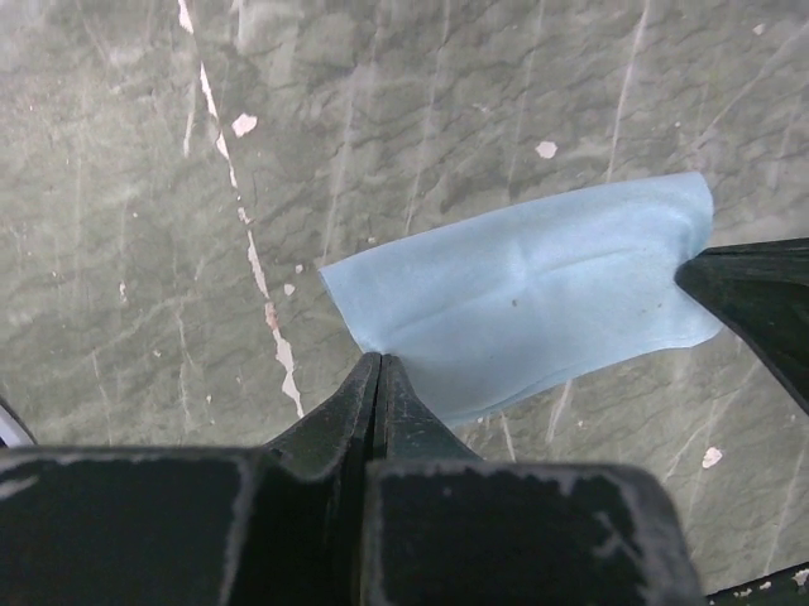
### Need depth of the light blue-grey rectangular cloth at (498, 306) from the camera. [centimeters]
about 17.2 cm

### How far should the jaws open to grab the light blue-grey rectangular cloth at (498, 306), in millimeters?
about 67 mm

